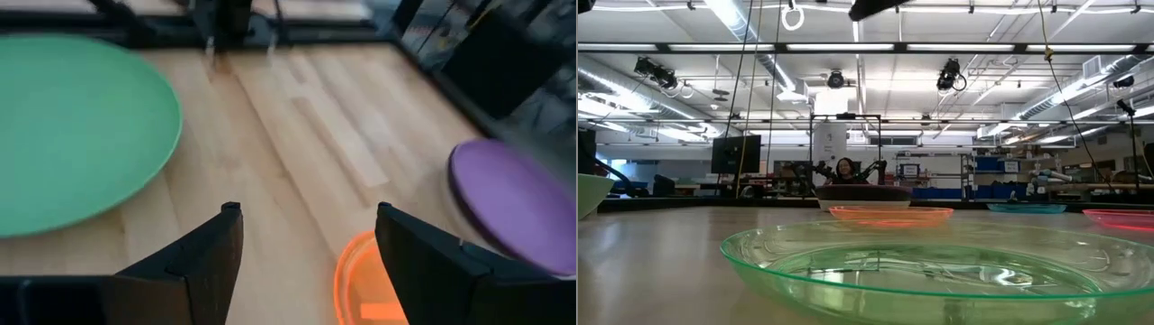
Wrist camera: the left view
How far to go forward till I'm level with the light green plate seen at (72, 127)?
=> The light green plate seen at (72, 127): 21.5 cm.
Do we move right or left to line up with the orange plate seen at (361, 280)?
=> Confirmed: right.
Which way should the end effector shift to line up with the light green plate seen at (72, 127), left or right?
=> Left.
In the approach direction, what's the distance between the fingertips and the orange plate seen at (361, 280)?
=> Close to 14.4 cm.
